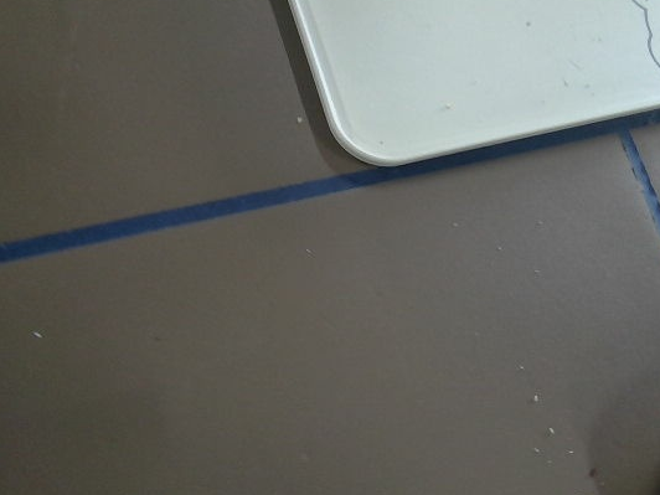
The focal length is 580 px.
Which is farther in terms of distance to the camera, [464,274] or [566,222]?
[566,222]

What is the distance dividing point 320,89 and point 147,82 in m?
0.094

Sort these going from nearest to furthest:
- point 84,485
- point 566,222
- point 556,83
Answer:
point 84,485 → point 566,222 → point 556,83

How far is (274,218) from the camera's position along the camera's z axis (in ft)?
1.015

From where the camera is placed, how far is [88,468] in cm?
25.9

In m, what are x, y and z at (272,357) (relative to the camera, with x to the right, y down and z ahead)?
(-0.029, 0.056, 0.290)

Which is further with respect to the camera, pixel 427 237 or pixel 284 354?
pixel 427 237

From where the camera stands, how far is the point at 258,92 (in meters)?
0.327

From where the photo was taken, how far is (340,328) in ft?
0.991

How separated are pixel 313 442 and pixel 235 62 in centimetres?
21.1

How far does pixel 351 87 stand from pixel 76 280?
0.183 meters

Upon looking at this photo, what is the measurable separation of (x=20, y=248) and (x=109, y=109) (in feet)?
0.277

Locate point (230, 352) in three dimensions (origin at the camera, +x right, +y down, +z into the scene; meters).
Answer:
(-0.049, 0.052, 0.286)

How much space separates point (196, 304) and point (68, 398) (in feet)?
0.233

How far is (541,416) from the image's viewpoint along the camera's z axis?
31.5 centimetres

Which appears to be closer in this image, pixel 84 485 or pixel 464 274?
pixel 84 485

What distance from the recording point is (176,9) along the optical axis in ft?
1.081

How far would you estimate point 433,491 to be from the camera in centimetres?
29.0

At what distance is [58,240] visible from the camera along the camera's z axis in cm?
28.1

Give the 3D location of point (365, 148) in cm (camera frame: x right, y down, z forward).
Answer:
(2.0, -5.5, 32.3)

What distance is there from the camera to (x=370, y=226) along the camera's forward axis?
1.053 feet

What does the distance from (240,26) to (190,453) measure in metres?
0.234

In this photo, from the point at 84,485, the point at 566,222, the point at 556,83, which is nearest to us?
the point at 84,485
